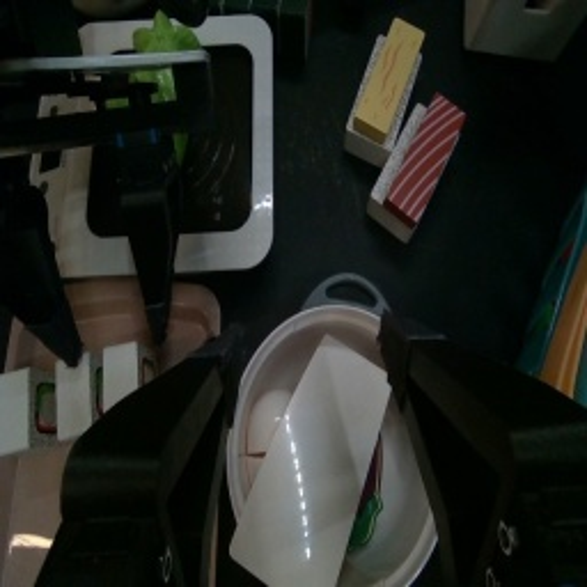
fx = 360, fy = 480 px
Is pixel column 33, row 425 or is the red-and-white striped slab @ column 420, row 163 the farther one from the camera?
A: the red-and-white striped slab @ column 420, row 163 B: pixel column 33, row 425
A

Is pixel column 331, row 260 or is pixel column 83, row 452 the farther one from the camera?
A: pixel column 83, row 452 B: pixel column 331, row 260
B

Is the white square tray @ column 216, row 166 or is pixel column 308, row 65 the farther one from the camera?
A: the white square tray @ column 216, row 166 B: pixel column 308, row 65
B

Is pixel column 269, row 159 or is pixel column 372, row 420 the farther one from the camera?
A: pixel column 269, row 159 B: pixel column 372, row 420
A

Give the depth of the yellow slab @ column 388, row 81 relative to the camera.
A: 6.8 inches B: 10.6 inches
B

